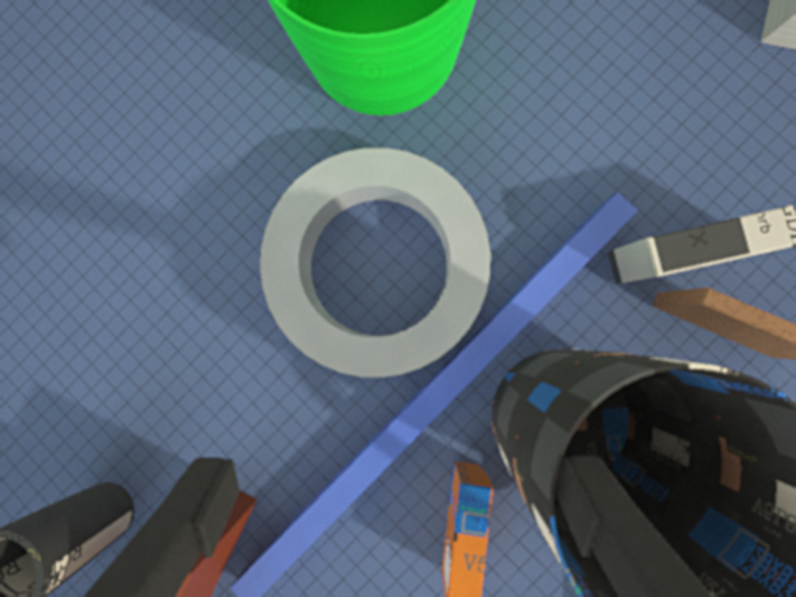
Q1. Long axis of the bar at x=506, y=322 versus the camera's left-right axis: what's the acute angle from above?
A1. 46°

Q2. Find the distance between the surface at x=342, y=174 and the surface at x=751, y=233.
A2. 19 cm

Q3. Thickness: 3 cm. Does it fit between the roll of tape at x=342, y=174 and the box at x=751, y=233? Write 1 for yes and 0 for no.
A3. 1

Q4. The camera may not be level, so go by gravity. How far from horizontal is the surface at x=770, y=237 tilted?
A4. 0°

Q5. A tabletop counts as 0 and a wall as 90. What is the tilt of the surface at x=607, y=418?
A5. 0°

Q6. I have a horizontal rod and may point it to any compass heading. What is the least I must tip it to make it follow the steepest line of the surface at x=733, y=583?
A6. 90°

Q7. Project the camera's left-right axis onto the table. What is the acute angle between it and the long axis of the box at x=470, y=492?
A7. 83°

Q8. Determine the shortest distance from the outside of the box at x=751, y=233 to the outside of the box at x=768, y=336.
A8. 1 cm

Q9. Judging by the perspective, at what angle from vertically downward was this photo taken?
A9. 4°

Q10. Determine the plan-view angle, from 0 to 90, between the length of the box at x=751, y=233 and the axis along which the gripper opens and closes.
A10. 13°

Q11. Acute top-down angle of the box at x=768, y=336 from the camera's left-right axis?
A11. 24°

